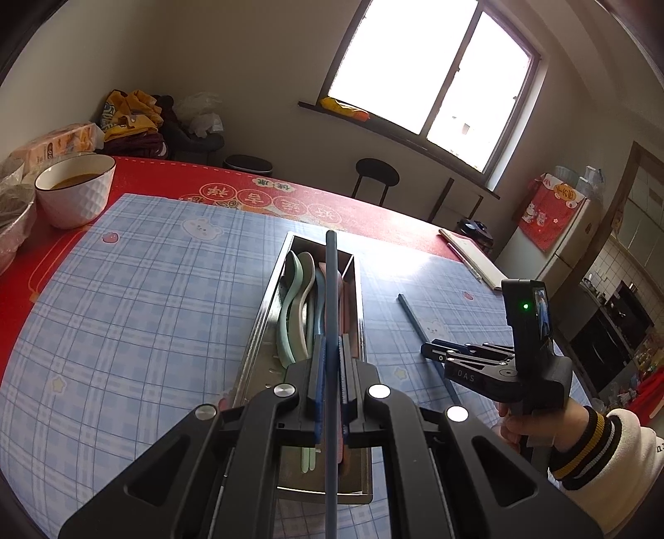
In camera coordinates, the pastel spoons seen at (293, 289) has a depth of 265 millimeters.
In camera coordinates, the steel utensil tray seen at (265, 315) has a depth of 203 millimeters.
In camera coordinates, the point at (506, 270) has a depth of 1675 millimeters.
